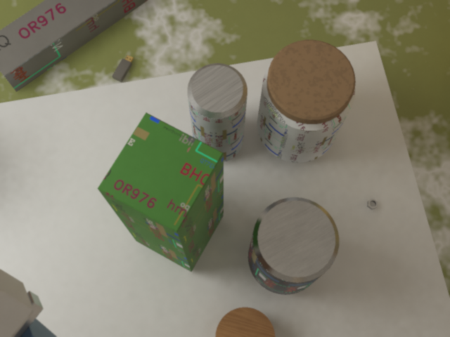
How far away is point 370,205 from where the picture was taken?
63.9 cm

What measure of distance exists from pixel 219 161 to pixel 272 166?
0.728ft

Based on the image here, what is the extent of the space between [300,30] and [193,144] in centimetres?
31.7

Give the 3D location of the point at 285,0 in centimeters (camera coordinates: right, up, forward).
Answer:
(7.0, 19.6, 71.8)

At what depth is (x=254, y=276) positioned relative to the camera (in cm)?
61.0

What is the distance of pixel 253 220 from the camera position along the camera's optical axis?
640mm

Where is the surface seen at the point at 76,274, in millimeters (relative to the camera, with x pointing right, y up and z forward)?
(-150, -107, 622)

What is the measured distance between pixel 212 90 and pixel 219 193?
9.0 cm

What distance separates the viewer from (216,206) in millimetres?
553

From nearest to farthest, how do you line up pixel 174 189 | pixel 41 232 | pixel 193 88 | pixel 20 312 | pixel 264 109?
pixel 20 312 < pixel 174 189 < pixel 193 88 < pixel 264 109 < pixel 41 232

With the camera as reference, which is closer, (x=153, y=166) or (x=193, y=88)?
(x=153, y=166)

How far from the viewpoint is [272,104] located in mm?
564

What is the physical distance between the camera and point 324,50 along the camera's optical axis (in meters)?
0.56

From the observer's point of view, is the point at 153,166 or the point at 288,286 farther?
the point at 288,286

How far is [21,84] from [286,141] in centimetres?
30.1

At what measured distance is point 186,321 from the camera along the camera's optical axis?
60.9cm

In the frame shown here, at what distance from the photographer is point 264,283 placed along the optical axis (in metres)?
0.59
